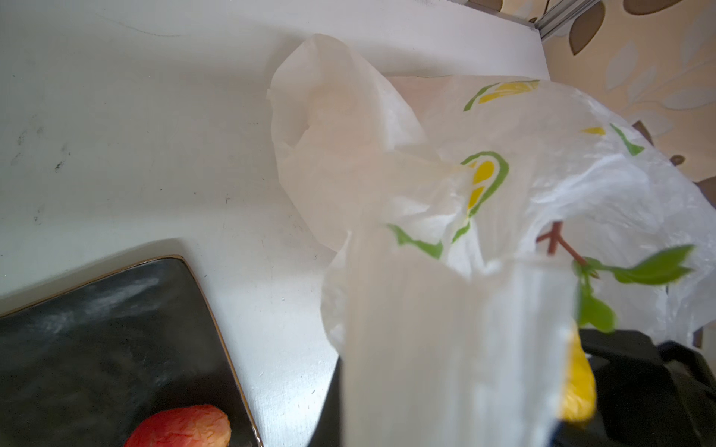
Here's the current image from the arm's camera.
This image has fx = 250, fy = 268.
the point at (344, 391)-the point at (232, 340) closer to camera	The point at (344, 391)
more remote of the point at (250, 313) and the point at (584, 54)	The point at (584, 54)
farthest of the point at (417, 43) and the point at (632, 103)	The point at (632, 103)
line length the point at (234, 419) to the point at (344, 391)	218 mm
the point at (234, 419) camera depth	219 mm
